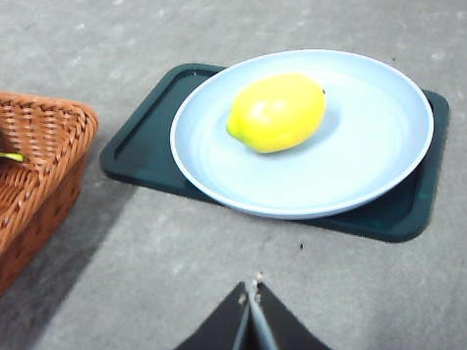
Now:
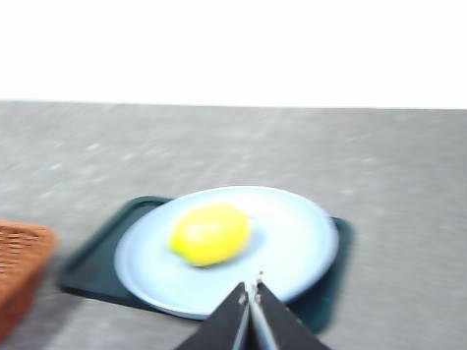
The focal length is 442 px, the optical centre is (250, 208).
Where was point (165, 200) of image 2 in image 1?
[213, 68]
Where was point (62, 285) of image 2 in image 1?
[109, 171]
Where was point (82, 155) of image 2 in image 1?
[108, 12]
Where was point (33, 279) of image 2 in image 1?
[78, 167]
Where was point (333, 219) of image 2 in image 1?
[425, 94]
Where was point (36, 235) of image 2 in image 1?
[71, 113]
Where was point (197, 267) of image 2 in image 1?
[262, 155]
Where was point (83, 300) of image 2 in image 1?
[135, 188]
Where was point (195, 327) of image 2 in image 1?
[264, 224]
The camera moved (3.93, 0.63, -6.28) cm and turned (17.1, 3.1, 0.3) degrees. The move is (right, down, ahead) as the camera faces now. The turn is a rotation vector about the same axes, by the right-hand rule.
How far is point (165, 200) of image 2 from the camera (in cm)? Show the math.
In image 1: (213, 68)
Lens distortion: small
With the camera's turn undone = (213, 68) rotated by (-17.1, -3.1, -0.3) degrees = (191, 204)
Disparity in x = 191 - 165 = 26 px
Pixels from centre = 191 - 250 = -59 px
Depth = (focal length * move right - pixels from centre * move ahead) / disparity = (442 * 3.93 - (-59) * (-6.28)) / 26 = (1737.06 - 370.52) / 26 = 1366.54 / 26 = 52.6 cm
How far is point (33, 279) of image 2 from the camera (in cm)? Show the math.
In image 1: (78, 167)
Lens distortion: small
With the camera's turn undone = (78, 167) rotated by (-17.1, -3.1, -0.3) degrees = (46, 302)
Disparity in y = 302 - 279 = 23 px
Pixels from centre = 302 - 208 = 94 px
Depth = (focal length * move down - pixels from centre * move ahead) / disparity = (442 * 0.63 - 94 * (-6.28)) / 23 = (278.46 - (-590.32)) / 23 = 868.78 / 23 = 37.8 cm
